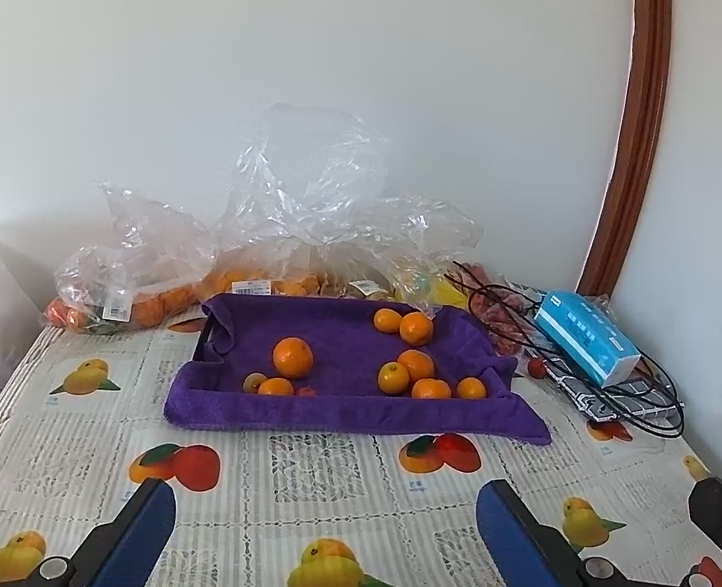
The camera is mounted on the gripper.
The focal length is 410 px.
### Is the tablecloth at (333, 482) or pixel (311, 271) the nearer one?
the tablecloth at (333, 482)

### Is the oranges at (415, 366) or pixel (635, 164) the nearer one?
the oranges at (415, 366)

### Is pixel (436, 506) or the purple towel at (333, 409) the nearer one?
pixel (436, 506)

